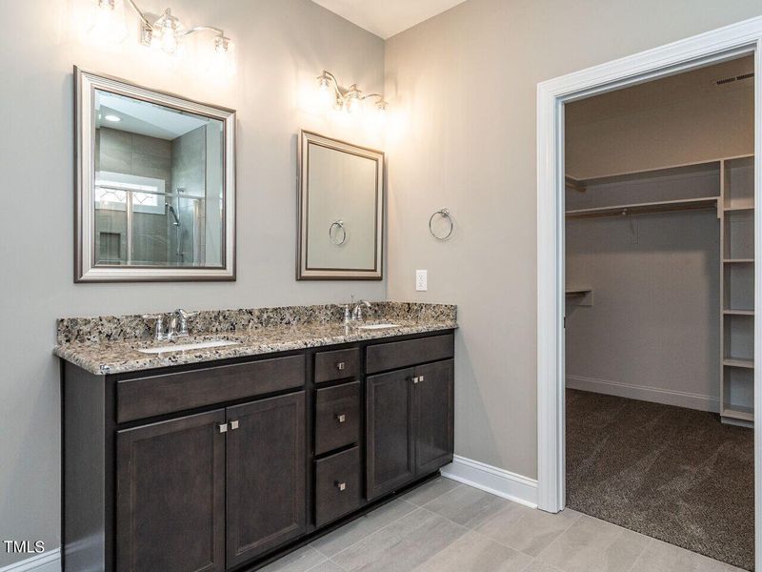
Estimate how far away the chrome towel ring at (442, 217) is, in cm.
275.4
